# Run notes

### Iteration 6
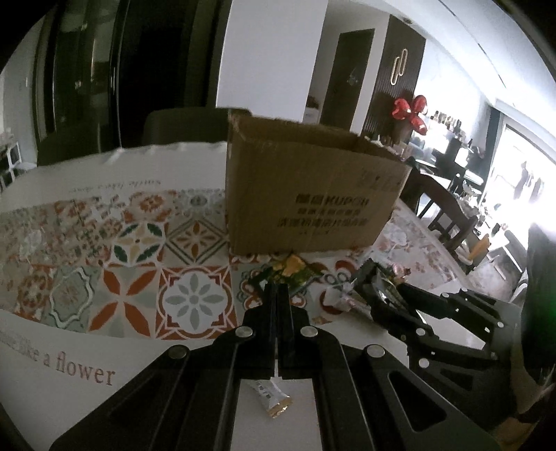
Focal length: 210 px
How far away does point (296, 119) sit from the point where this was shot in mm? ~1315 mm
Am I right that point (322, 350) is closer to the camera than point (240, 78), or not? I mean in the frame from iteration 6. yes
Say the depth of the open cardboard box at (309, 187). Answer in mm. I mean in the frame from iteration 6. ~223 mm

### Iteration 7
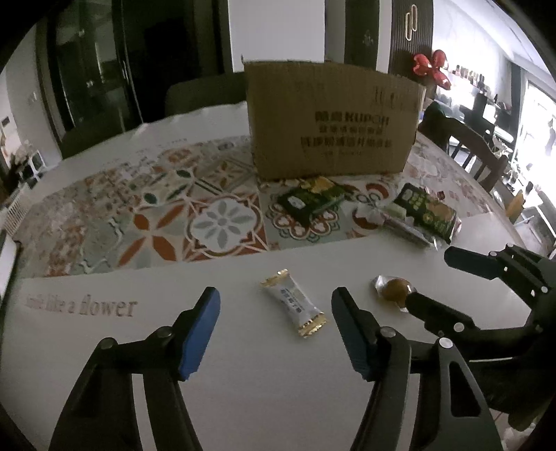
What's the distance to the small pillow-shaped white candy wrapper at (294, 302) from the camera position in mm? ~160 mm
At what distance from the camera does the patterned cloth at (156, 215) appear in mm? ~244 mm
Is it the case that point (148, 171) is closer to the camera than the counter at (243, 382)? no
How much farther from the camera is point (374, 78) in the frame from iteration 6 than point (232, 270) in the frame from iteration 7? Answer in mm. 1602 mm

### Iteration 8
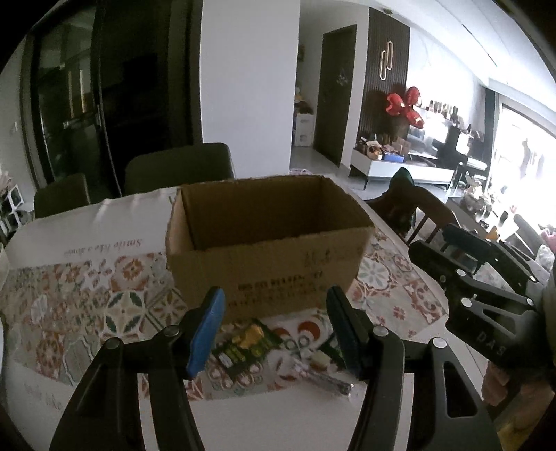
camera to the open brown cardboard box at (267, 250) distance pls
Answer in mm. ~203 mm
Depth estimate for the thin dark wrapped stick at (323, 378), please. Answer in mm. ~224 mm

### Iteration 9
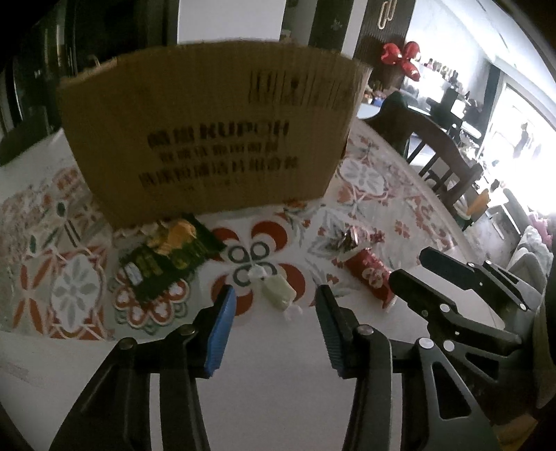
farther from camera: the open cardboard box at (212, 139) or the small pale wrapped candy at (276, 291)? the small pale wrapped candy
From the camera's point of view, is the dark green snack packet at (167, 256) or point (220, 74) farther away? the dark green snack packet at (167, 256)

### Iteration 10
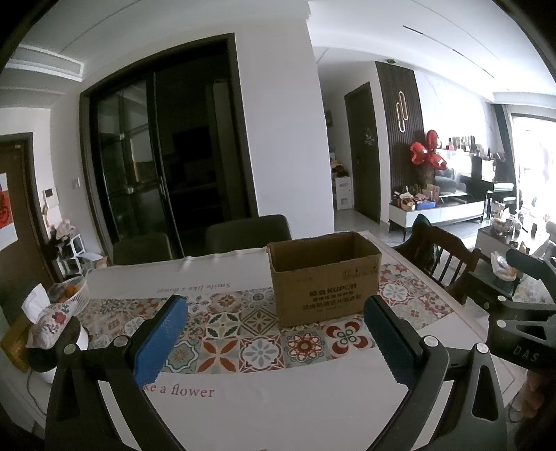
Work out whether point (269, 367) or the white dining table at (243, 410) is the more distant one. point (269, 367)
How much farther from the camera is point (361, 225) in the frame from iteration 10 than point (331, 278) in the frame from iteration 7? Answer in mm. 2798 mm
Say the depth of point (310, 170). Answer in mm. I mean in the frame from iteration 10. ~1541 mm
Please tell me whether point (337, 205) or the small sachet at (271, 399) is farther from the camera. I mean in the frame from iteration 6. point (337, 205)
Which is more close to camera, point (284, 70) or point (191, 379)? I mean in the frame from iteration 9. point (191, 379)
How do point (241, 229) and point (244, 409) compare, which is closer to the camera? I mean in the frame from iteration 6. point (244, 409)
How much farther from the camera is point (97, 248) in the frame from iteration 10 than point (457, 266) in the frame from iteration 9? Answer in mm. 1432 mm
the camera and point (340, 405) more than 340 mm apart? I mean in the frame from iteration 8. no
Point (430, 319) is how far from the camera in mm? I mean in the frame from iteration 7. ~98 mm
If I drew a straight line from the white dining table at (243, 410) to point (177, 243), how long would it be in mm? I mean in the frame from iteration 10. ~1706 mm
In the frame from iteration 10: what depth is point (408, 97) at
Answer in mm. ~1962 mm
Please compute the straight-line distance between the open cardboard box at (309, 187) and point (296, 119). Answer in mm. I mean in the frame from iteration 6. ~1330 mm
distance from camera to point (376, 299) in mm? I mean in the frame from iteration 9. ~170 mm
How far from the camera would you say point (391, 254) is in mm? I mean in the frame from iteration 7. ~195 mm
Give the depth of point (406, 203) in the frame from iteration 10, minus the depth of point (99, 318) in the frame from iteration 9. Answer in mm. 1999 mm
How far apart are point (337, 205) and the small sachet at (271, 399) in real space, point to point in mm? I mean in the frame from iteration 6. ~222 mm
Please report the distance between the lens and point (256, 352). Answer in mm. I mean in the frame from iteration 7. ~141 mm
